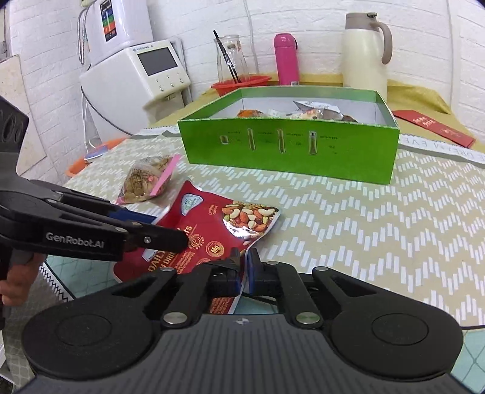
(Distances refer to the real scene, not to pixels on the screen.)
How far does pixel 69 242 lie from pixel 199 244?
11.2 centimetres

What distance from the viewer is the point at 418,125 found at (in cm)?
35.3

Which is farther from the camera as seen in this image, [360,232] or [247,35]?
[247,35]

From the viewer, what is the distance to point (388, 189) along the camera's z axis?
214 mm

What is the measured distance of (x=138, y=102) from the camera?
2.184ft

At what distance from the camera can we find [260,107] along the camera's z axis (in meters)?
0.441

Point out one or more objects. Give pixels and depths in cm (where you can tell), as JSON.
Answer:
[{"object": "red envelope", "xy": [433, 127]}, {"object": "white appliance", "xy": [136, 78], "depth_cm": 60.9}, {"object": "glass jug", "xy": [232, 60]}]

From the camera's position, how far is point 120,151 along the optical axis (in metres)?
0.463

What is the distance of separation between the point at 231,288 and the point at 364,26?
629 millimetres

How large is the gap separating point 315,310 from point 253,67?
2.575 feet

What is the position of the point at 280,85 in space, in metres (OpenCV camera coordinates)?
(0.109, -0.333, 0.605)

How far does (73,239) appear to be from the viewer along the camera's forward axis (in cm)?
8.4

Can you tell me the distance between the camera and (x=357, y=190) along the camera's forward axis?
22.2cm

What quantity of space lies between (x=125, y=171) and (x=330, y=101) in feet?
1.292

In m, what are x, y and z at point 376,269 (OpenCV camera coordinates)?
(0.102, 0.055, 0.145)

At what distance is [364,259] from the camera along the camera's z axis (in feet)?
0.508

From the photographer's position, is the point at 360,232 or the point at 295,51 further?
the point at 295,51

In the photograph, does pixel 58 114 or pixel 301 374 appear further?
pixel 58 114
